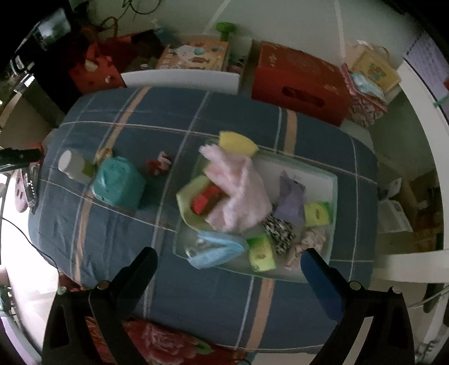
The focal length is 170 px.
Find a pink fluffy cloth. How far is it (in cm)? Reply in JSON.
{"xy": [238, 188], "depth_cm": 26.6}
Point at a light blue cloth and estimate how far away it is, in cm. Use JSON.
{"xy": [216, 250], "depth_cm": 24.7}
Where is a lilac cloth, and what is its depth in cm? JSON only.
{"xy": [290, 198], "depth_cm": 29.7}
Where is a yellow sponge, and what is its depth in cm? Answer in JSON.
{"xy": [236, 143], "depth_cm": 29.6}
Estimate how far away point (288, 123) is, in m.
0.389
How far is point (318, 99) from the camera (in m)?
0.427
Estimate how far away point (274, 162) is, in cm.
34.6
